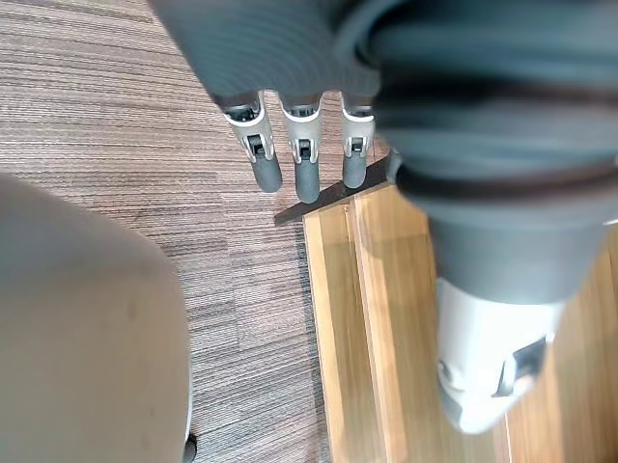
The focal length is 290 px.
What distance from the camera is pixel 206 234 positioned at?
0.54m

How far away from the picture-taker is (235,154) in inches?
22.47

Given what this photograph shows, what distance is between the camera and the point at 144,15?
513 mm

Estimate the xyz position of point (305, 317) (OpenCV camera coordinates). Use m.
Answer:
(-0.023, 0.166, 0.623)

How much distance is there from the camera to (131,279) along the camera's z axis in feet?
0.48

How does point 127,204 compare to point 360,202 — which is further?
point 127,204

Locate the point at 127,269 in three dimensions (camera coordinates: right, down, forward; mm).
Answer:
(-94, 15, 146)

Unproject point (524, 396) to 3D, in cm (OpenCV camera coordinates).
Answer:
(15.9, 12.0, 22.3)

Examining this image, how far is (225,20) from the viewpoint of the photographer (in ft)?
0.21

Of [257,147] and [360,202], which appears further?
[360,202]

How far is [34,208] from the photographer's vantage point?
11.1 cm

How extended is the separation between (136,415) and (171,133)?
0.51 metres

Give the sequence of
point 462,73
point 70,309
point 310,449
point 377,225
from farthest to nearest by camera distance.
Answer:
point 310,449
point 377,225
point 70,309
point 462,73

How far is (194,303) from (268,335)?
6.20 inches

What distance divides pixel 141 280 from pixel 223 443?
52.6 cm

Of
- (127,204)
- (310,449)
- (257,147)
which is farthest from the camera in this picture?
(310,449)

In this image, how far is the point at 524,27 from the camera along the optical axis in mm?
40

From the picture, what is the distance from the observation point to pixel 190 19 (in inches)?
2.47

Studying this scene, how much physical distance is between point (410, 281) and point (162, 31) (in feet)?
1.97

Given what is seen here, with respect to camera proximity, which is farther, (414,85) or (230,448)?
(230,448)

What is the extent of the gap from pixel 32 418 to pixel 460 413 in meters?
0.12

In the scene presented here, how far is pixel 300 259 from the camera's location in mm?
624

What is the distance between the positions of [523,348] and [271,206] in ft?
1.84
